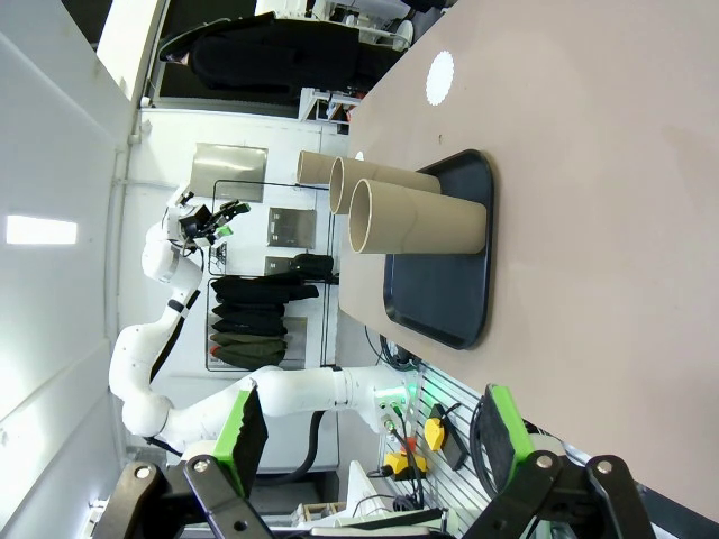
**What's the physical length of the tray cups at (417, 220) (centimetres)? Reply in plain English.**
The maximum extent of the tray cups at (417, 220) is roughly 17 cm.

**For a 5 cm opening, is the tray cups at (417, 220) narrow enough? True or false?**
False.

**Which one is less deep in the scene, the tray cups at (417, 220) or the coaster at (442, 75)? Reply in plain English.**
Between the tray cups at (417, 220) and the coaster at (442, 75), the one that comes first in depth is the tray cups.

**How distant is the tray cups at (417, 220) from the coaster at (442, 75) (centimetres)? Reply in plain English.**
The tray cups at (417, 220) lies at a distance from the coaster at (442, 75) of about 32 cm.

